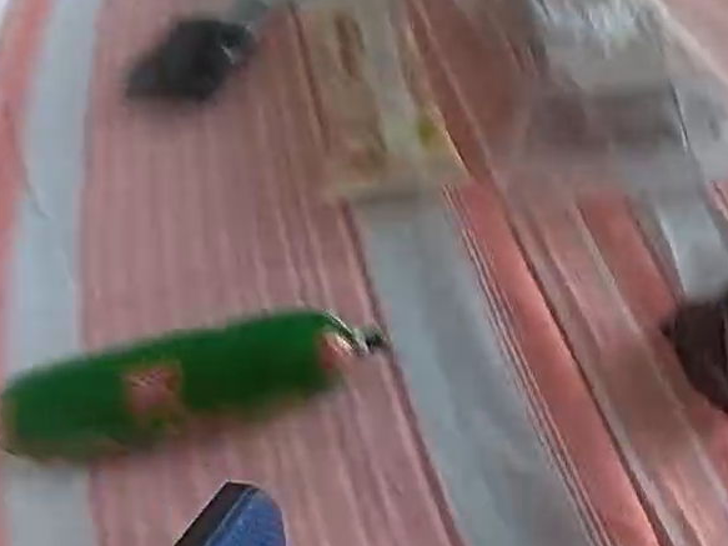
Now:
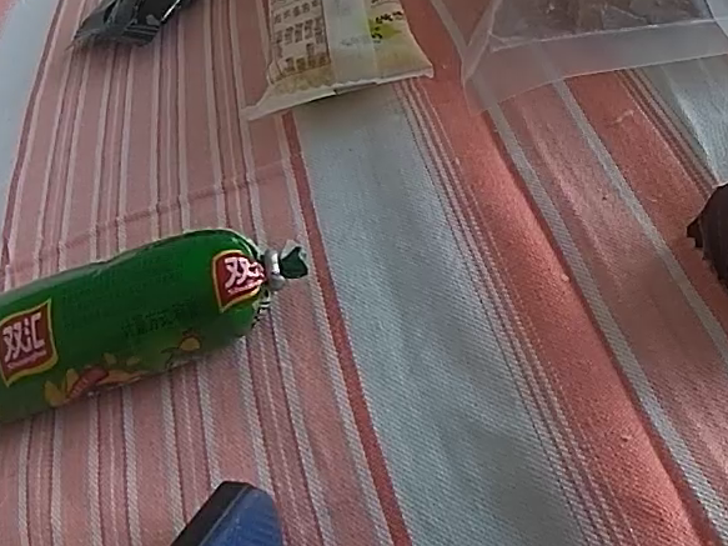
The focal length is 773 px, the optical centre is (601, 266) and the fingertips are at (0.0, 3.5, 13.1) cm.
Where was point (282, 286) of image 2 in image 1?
[365, 356]
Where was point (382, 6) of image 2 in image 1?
[426, 111]
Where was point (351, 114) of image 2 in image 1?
[398, 205]
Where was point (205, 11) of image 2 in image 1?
[251, 76]
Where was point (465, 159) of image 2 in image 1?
[495, 258]
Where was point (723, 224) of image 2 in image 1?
[689, 328]
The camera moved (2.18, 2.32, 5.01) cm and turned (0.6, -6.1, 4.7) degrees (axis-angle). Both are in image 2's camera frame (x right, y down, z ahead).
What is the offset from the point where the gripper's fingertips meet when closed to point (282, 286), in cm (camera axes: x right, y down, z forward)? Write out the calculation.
Same point in image 1: (365, 356)
Lens distortion: large, but it has little effect on this depth
Without the rotation = (365, 356) rotated by (-0.6, 6.1, -4.7) degrees = (460, 377)
Disparity in x = 460 - 282 = 178 px
Pixels from centre = 460 - 601 = -141 px
Depth = (focal length * move right - pixels from centre * move ahead) / disparity = (773 * 2.18 - (-141) * 5.01) / 178 = (1685.14 - (-706.41)) / 178 = 2391.55 / 178 = 13.4 cm
Right of the camera ≈ -5.9 cm
Down from the camera ≈ 0.4 cm
Offset = (right, down, depth) - fingertips = (-5.9, 0.4, 13.4) - (0.0, 3.5, 13.1) = (-5.9, -3.1, 0.3) cm
Between the fingers? no
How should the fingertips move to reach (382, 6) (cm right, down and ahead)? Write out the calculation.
Same point in image 1: (426, 111)
Lens distortion: too large to triangulate
Depth ≈ 17.4 cm
Right of the camera ≈ -5.3 cm
Down from the camera ≈ -6.3 cm
Offset = (right, down, depth) - fingertips = (-5.3, -6.3, 17.4) - (0.0, 3.5, 13.1) = (-5.3, -9.8, 4.3) cm
Between the fingers? no
